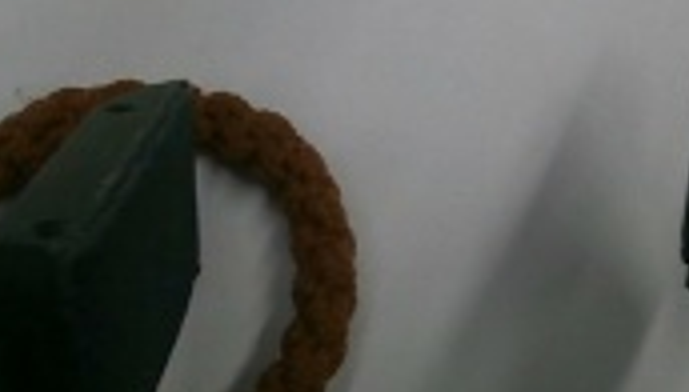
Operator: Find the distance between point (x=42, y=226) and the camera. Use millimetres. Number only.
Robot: 69
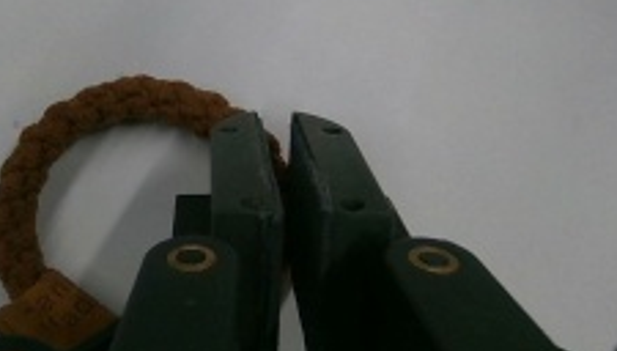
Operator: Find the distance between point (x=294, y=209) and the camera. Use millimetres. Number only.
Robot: 94
